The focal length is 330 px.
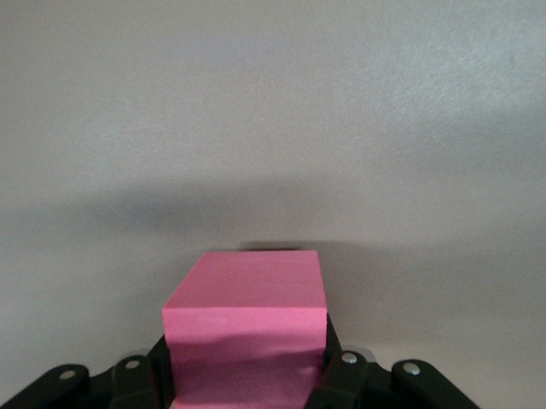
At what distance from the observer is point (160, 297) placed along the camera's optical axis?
0.213 m

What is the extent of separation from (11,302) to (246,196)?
186mm

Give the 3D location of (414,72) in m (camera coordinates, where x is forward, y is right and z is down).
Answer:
(0.171, 0.072, -0.069)

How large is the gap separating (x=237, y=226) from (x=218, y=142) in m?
0.050

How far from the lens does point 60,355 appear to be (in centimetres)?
23.1

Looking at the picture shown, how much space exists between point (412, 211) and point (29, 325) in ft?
0.873

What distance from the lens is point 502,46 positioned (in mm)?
164

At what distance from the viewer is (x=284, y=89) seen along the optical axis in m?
0.180

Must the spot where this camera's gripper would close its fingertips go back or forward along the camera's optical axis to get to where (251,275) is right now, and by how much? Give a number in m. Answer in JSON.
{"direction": "back", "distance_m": 0.022}

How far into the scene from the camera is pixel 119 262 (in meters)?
0.212

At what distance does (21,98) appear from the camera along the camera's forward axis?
7.87 inches

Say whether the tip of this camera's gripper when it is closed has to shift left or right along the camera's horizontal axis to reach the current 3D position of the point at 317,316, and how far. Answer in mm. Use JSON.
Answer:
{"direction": "right", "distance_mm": 26}

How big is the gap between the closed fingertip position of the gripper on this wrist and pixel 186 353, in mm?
50

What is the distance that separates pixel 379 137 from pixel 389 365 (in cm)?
13.8

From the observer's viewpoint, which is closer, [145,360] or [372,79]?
[145,360]

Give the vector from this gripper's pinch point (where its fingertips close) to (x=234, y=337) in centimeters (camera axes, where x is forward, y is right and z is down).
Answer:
(-4.8, -0.4, -1.3)

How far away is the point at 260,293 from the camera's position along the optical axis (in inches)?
4.90

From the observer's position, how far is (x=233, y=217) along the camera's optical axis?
0.647 feet

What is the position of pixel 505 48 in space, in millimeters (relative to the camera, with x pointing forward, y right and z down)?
(164, 115, -79)

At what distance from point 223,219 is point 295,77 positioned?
91 mm

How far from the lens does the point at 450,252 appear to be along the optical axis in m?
0.185

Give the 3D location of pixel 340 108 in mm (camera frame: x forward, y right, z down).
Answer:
(178, 36, -53)

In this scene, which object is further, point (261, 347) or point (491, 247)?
point (491, 247)

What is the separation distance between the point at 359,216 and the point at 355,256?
23mm

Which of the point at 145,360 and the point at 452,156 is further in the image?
the point at 452,156
